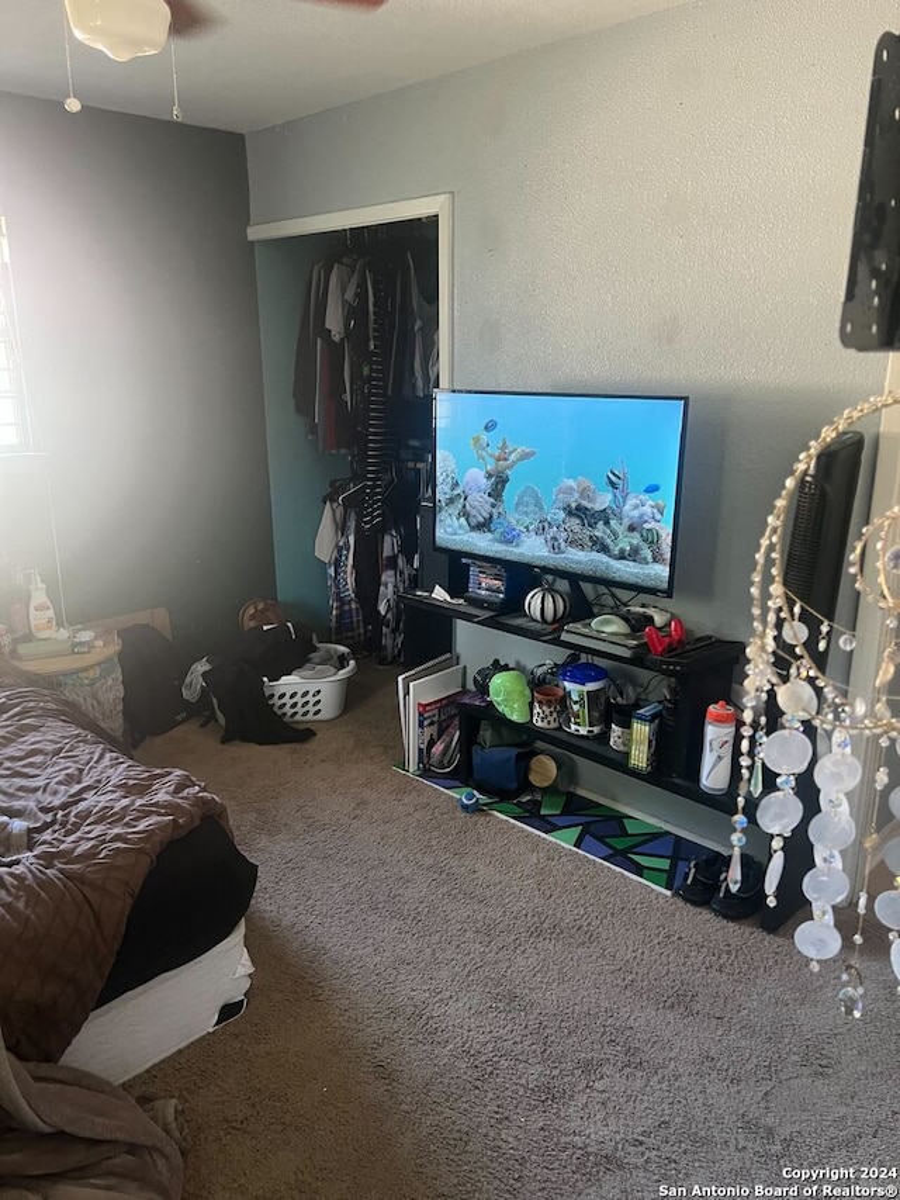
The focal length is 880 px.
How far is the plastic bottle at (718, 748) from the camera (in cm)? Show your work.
Edges: (722, 700), (713, 795)
True size ≈ 26.3 cm
Size in pixels = √((722 - 713)² + (795 - 700)²) = 95 px
Depth = focal length × true size / size in pixels = 880 × 26.3 / 95 = 243.6 cm
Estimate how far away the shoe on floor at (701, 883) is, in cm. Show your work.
Edges: (719, 853), (690, 905)
True size ≈ 17.0 cm
Size in pixels = √((719 - 690)² + (905 - 853)²) = 60 px
Depth = focal length × true size / size in pixels = 880 × 17.0 / 60 = 249.3 cm
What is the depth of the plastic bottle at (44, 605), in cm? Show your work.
Edges: (36, 571), (45, 639)
True size ≈ 26.4 cm
Size in pixels = √((45 - 36)² + (639 - 571)²) = 69 px
Depth = focal length × true size / size in pixels = 880 × 26.4 / 69 = 336.7 cm
